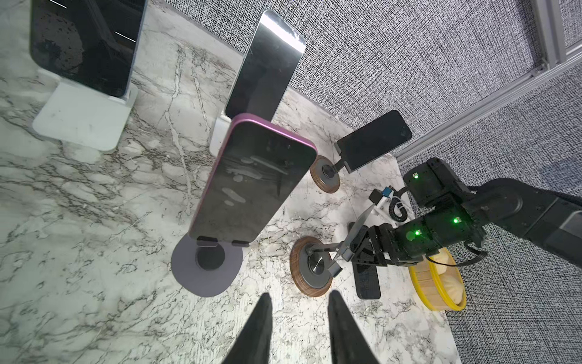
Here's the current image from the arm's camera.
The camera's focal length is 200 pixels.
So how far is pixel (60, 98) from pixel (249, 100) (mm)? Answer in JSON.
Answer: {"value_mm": 209}
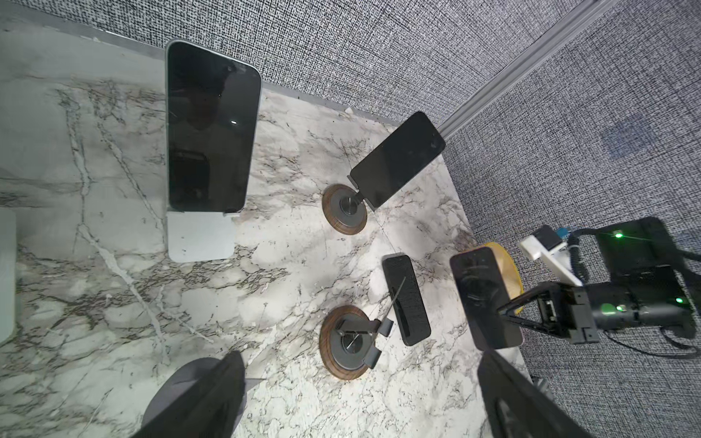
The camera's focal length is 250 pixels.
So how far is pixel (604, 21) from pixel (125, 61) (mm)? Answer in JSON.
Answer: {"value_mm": 885}
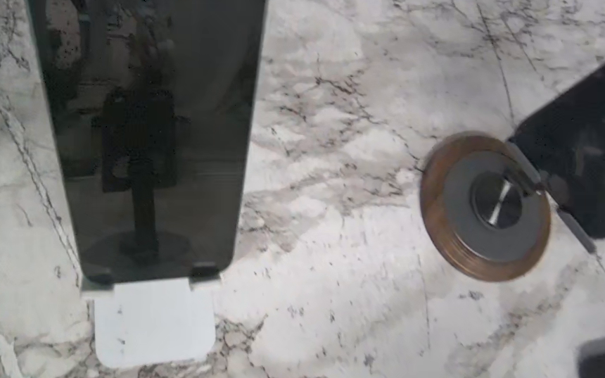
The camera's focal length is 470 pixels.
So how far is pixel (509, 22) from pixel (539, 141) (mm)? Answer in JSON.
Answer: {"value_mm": 160}
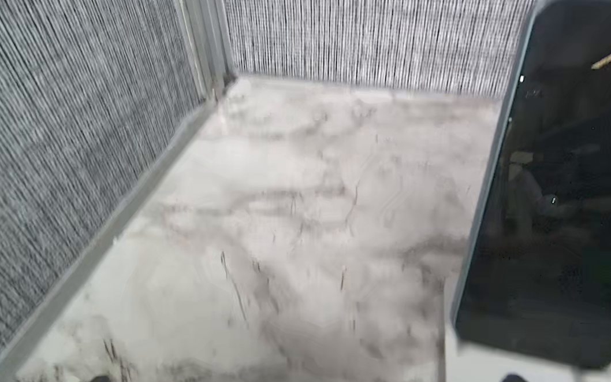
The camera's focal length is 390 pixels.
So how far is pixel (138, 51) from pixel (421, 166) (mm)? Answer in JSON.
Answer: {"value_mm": 306}
